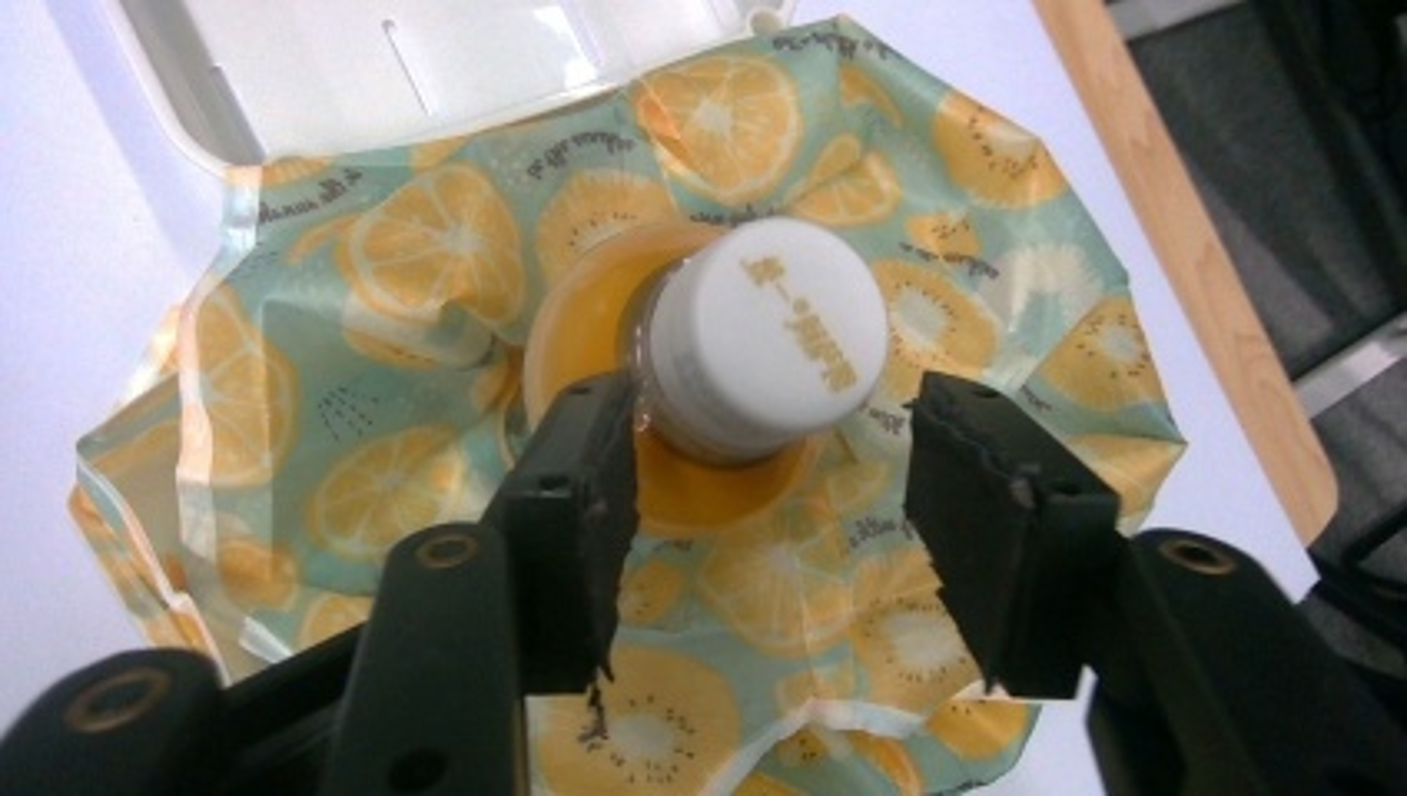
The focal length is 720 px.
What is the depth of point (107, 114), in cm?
21.8
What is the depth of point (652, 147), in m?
0.206
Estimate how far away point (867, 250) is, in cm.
22.6
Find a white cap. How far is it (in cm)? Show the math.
Pixel: (791, 333)
Edges: (711, 244), (807, 437)
Apparent span = √((807 − 711)² + (437 − 244)²) = 216 px
Physical span ≈ 2.8 cm
Depth = focal length × physical span ÷ apparent span = 720 × 2.8 ÷ 216 = 9.3 cm
